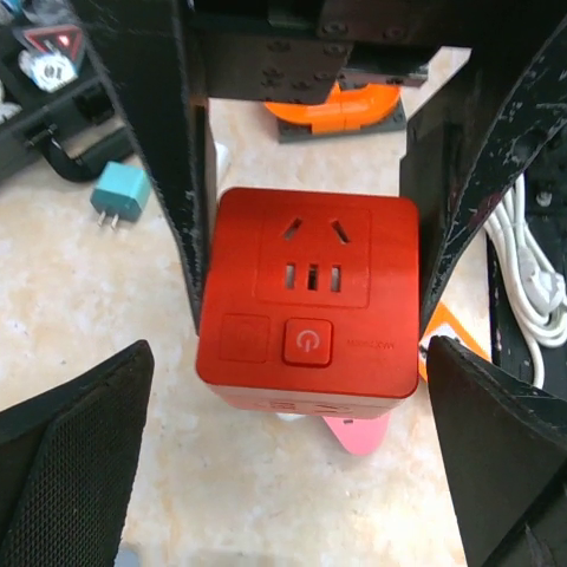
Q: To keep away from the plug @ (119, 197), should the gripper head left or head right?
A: right
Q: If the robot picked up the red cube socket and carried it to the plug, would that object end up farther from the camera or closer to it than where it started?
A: farther
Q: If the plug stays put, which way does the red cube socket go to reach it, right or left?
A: left
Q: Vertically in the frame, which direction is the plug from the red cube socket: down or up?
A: up
